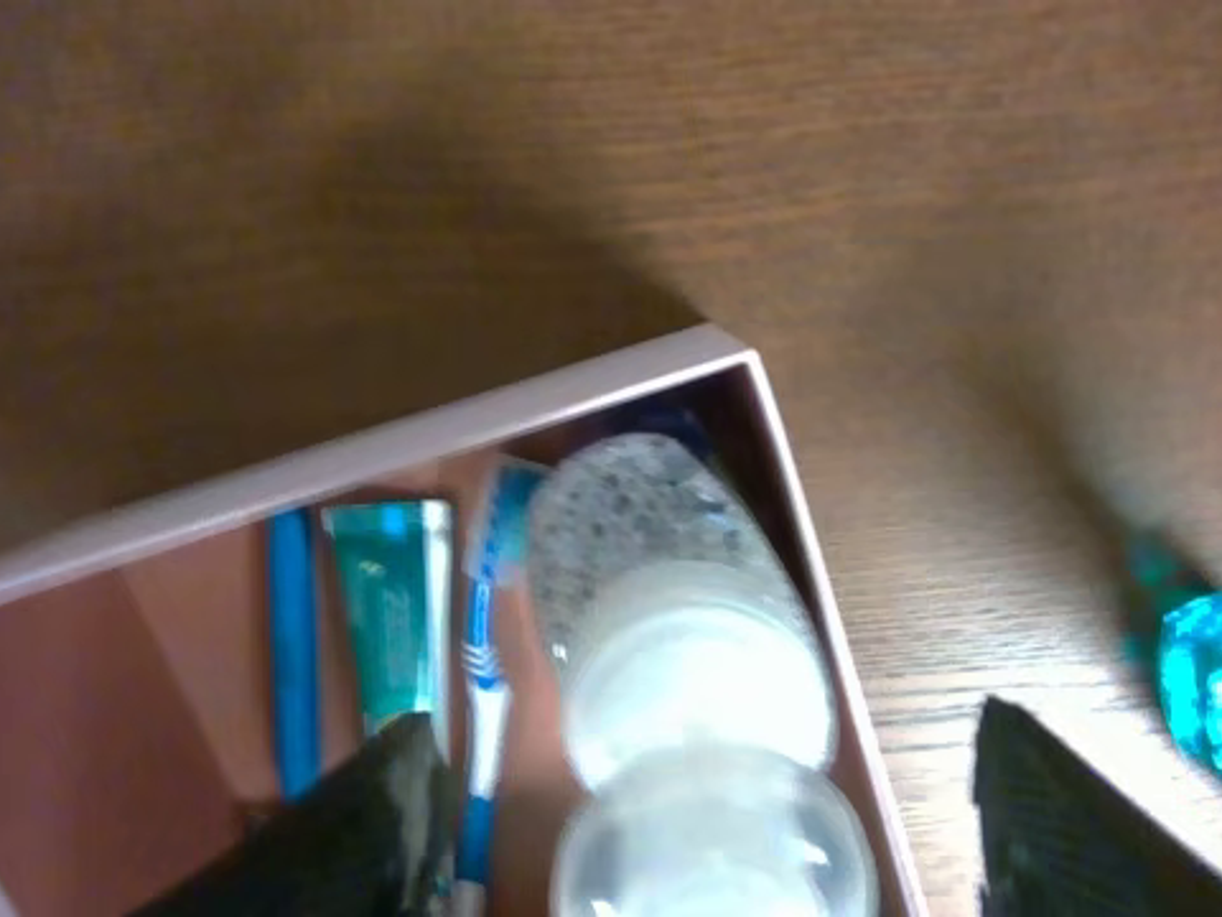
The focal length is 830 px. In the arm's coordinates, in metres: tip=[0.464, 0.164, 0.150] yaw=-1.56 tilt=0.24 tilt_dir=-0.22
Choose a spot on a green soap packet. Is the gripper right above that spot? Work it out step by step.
Green soap packet: at (390, 536)
Going straight down, the gripper lands at: (673, 759)
Gap right in the image ≈ -0.074 m
Gap up in the image ≈ -0.017 m, ignoring height (the point only appears above the landing spot because of the viewpoint)
Image right, in the arm's axes = (cos(yaw), sin(yaw)) = (cos(-1.56), sin(-1.56)) = (0.011, -1.000)
Image up, in the arm's axes = (-sin(yaw), cos(yaw)) = (1.000, 0.011)
Move = gap right · image right + gap up · image up = -0.074 · (0.011, -1.000) + (-0.017) · (1.000, 0.011) = (-0.018, 0.074) m
Goal = tip + move = (0.464, 0.164) + (-0.018, 0.074) = (0.446, 0.238) m
Length of the move = √((-0.018)² + 0.074²) = 0.076 m
Lined up (within 0.02 m)? 0.076 ≥ 0.02, so no
